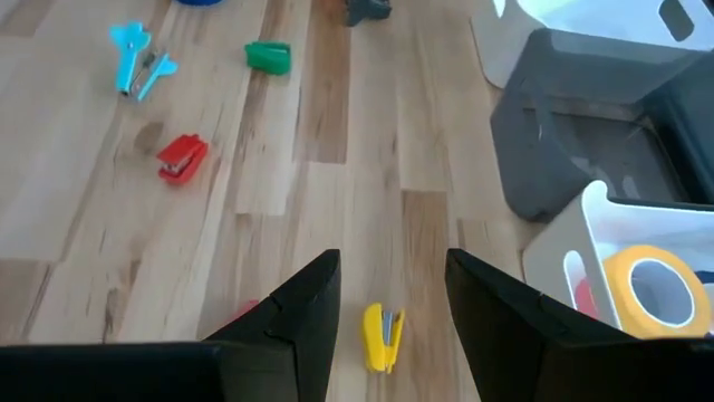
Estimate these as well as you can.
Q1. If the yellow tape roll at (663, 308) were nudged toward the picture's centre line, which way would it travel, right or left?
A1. left

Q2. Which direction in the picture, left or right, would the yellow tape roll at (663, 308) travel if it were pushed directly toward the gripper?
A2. left

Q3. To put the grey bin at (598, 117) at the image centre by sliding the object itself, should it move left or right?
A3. left

